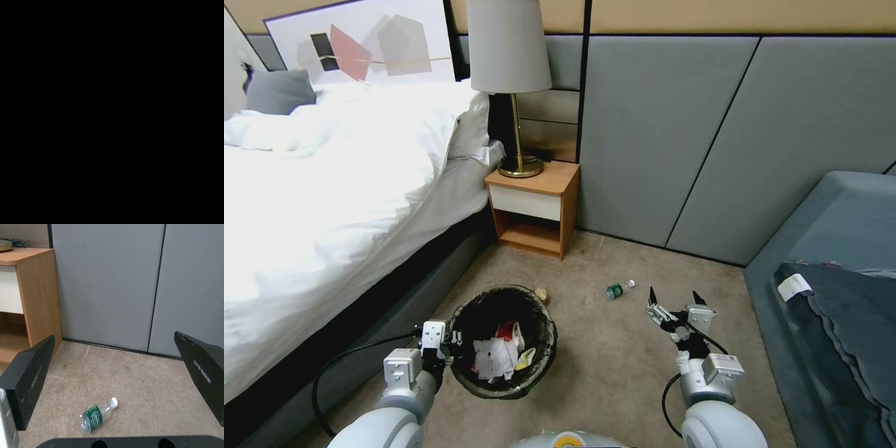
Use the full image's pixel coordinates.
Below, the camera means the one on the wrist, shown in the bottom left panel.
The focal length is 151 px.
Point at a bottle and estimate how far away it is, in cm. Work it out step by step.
Position in the image: (97, 415)
Edges: (80, 427), (116, 400)
Size in the image = sqrt((116 - 80)^2 + (427 - 400)^2) = 45 px
True size: about 17.5 cm
Distance = focal length * true size / size in the image = 151 * 17.5 / 45 = 58.7 cm
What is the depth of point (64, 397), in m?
0.680
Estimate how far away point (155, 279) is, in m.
0.746
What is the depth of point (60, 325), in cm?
93.8
